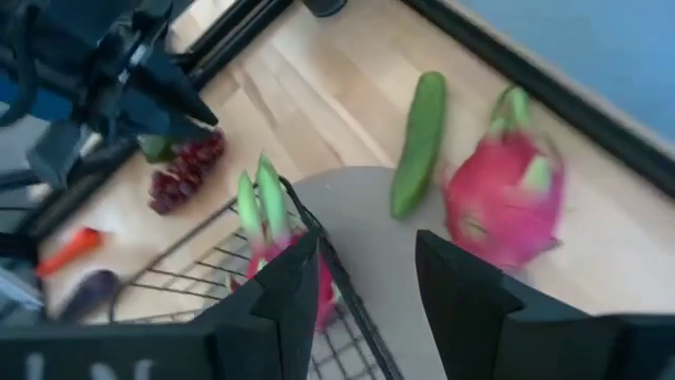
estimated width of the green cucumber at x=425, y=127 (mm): 35
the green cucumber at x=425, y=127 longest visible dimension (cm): 16
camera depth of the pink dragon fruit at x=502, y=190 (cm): 26
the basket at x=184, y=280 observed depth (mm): 451
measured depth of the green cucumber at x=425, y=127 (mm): 349
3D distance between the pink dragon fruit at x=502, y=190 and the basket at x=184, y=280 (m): 0.40
